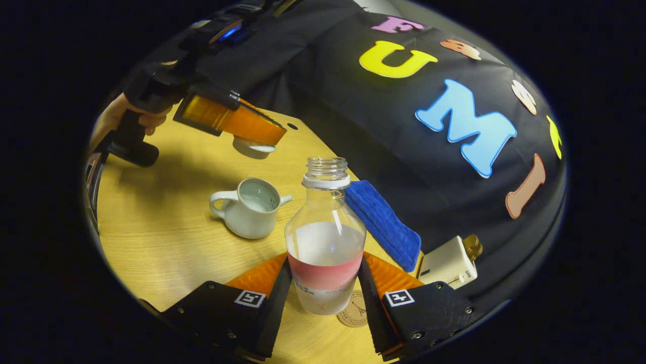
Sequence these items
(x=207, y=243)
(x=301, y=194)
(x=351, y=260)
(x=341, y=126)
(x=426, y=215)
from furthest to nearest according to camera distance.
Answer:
(x=341, y=126) > (x=426, y=215) > (x=301, y=194) > (x=207, y=243) > (x=351, y=260)

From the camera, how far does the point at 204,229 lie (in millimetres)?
175

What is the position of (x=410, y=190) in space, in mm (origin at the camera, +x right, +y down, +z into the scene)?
(287, 16, 485)

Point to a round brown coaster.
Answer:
(356,314)

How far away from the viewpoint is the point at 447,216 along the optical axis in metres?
0.408

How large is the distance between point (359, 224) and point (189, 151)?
1.199 feet

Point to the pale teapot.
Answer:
(250, 207)

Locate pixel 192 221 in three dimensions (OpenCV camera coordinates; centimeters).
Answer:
(-18.8, 5.6, 17.0)

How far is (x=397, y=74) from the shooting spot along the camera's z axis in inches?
17.54

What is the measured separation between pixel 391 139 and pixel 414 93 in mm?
229

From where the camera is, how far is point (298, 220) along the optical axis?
107 mm

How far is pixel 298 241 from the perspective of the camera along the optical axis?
0.100 m

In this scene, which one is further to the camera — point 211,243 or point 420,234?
point 420,234

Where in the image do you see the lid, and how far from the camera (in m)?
(254, 147), 0.166 m

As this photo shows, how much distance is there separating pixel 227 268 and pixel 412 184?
1.771ft

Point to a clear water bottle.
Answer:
(325, 232)

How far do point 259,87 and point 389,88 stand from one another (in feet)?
2.004

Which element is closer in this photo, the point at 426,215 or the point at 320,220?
the point at 320,220

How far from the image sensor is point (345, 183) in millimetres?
101

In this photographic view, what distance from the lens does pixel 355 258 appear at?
0.101 meters

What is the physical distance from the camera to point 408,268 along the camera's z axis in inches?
12.53
